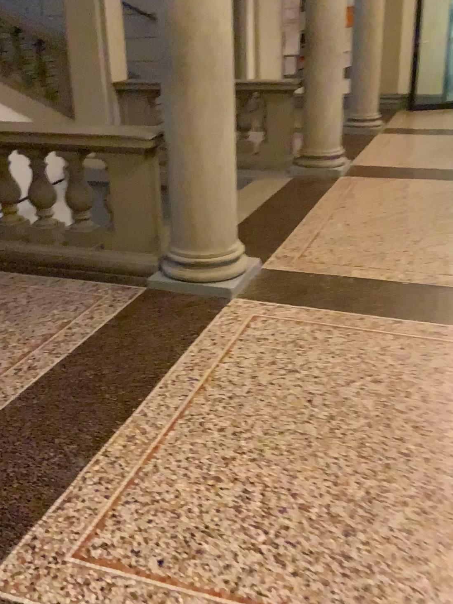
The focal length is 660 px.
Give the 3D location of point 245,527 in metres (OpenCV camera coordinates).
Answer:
(0.06, 0.69, 2.02)

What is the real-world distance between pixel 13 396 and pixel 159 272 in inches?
54.1

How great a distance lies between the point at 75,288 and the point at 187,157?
1030 millimetres

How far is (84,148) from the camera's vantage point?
3.94 metres

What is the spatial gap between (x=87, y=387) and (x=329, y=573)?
4.47 feet

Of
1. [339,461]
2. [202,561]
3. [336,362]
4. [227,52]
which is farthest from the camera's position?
[227,52]

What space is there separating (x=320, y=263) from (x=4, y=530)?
263 cm

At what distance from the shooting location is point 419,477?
2.22 m

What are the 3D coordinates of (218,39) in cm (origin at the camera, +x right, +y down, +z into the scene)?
(-4, -133, 334)

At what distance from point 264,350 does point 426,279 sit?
1304mm

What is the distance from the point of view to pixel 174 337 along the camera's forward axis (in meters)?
3.23

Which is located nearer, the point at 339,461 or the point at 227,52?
the point at 339,461

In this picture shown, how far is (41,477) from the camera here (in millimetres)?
2262

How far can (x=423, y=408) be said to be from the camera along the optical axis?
8.55 ft

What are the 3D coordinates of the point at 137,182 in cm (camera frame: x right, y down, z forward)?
(-52, -70, 387)

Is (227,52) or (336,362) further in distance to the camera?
(227,52)

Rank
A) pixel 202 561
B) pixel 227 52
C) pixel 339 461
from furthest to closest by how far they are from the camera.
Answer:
1. pixel 227 52
2. pixel 339 461
3. pixel 202 561

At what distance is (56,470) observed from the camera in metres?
2.29

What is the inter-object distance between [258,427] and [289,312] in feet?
3.46

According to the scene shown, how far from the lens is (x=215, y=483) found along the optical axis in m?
2.21

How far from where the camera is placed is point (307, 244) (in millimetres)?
4454

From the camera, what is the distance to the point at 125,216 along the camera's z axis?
395 cm

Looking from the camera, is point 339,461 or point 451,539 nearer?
point 451,539
